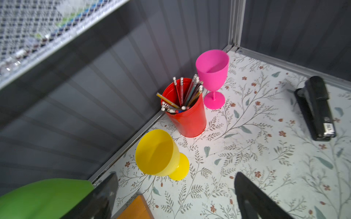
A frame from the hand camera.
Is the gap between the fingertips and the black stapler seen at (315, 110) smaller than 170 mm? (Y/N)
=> N.
